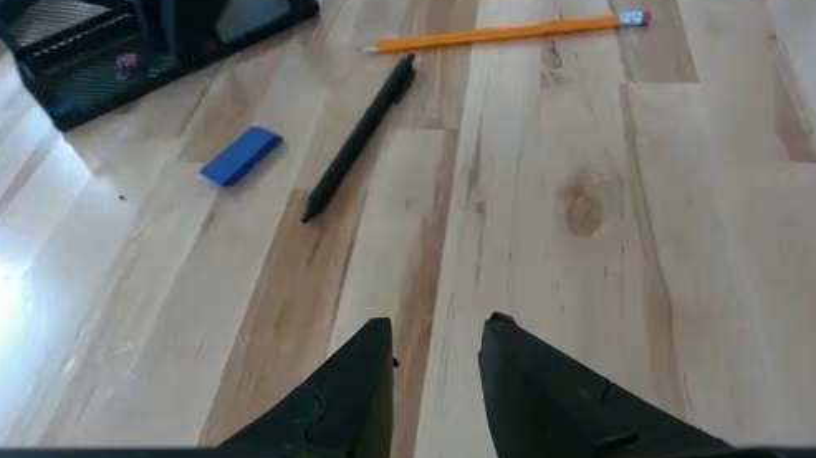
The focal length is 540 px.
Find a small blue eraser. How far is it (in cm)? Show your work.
Location: (224, 171)
Edges: (213, 181), (269, 132)
Size in the image = √((269 − 213)² + (181 − 132)²) = 74 px
Real size ≈ 4.4 cm
Distance from the camera = focal length × real size / size in the image = 540 × 4.4 / 74 = 32.1 cm
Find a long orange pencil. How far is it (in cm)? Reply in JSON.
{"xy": [633, 17], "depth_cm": 33.6}
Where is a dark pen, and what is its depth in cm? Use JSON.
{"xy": [398, 81], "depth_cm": 32.7}
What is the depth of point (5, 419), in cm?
22.9
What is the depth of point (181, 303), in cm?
25.4
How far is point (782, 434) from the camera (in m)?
0.184
